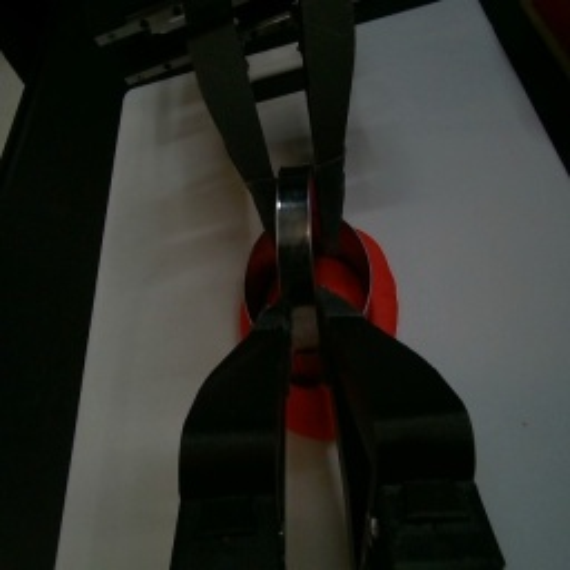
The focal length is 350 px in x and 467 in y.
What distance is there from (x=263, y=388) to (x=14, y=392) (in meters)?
0.19

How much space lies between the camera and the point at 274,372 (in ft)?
0.31

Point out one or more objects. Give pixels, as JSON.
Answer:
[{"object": "dough", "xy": [375, 288]}]

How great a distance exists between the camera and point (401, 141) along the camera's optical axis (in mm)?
228

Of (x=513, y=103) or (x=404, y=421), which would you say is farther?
(x=513, y=103)

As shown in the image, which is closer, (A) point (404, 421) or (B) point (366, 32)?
(A) point (404, 421)

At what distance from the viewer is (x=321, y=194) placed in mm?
169

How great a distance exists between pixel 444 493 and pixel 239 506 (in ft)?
0.14

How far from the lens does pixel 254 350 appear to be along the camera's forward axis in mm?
106

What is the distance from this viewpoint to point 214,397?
83 millimetres

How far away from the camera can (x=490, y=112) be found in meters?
0.23

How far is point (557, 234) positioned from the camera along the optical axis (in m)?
0.19

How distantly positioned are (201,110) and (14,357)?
0.18m

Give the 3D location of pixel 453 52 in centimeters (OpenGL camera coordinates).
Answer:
(12.5, 12.8, -25.3)

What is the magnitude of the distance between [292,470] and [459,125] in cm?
19.2

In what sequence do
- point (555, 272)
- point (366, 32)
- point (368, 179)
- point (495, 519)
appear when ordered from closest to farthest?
point (495, 519), point (555, 272), point (368, 179), point (366, 32)

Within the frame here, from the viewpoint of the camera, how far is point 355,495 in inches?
4.01

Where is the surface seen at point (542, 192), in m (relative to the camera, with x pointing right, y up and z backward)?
(0.149, 0.040, -0.198)
